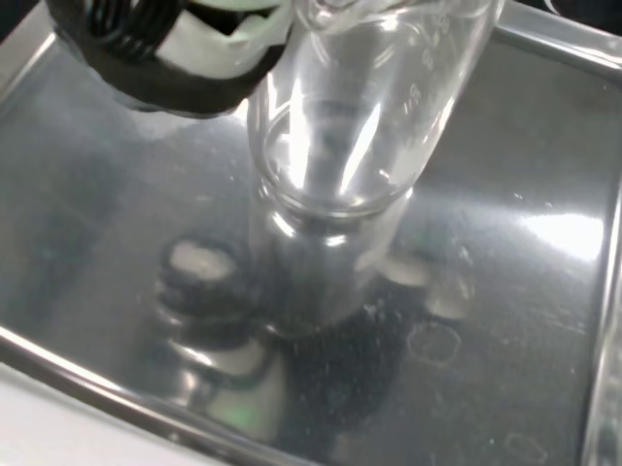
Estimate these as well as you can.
### Compute the norm of the vector from the steel pan near (526, 291) to point (571, 452). Tell me briefly.
Straight line: 40 mm.

### Quick one: depth of the steel pan near (526, 291)? Tell me briefly.
About 158 mm.

### Measure point (396, 349) to point (153, 289), straight line. Tell me briefly.
Estimated: 63 mm.

### How far into the scene is point (571, 452), counting from the camera? Answer in a sentence.
The depth is 141 mm.

